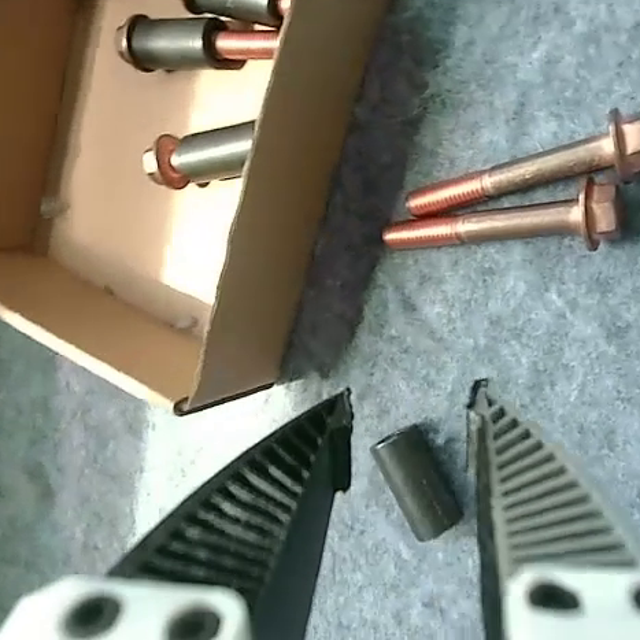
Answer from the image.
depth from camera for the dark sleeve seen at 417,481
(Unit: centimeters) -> 19.9 cm
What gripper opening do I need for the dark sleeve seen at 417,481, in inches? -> 0.7 in
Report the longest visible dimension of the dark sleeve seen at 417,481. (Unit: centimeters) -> 3.5 cm
